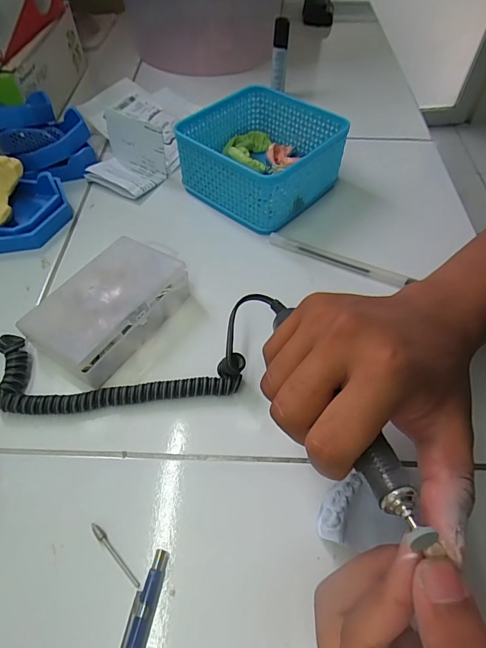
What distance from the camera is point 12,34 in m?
0.42

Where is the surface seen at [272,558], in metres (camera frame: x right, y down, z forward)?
(0.017, 0.138, 0.222)

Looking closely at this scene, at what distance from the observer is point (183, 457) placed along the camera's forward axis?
0.26 metres

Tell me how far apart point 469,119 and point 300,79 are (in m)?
1.71

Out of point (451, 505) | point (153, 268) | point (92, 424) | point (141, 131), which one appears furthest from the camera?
point (141, 131)

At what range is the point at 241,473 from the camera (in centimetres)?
25.2

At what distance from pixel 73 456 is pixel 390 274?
0.961 feet

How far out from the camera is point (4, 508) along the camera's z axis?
9.38 inches

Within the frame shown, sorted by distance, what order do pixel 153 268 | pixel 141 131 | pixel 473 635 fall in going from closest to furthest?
1. pixel 473 635
2. pixel 153 268
3. pixel 141 131

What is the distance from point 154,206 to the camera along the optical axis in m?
0.41

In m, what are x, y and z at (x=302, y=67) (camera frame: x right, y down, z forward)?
(0.106, -0.457, 0.726)

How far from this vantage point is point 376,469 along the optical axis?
6.12 inches

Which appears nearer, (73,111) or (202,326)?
(202,326)

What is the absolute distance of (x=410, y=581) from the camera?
13.6 cm

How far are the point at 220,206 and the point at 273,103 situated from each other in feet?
0.45

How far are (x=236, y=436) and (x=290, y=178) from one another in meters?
0.23

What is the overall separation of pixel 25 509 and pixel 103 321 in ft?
0.43

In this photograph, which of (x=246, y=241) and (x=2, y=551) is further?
(x=246, y=241)

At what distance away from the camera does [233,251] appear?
0.38m

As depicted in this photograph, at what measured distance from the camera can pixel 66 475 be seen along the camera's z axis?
25.1 centimetres

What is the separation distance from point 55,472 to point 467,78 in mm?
2342

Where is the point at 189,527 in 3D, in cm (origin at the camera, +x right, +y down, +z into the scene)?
(-3.3, 12.5, 23.2)
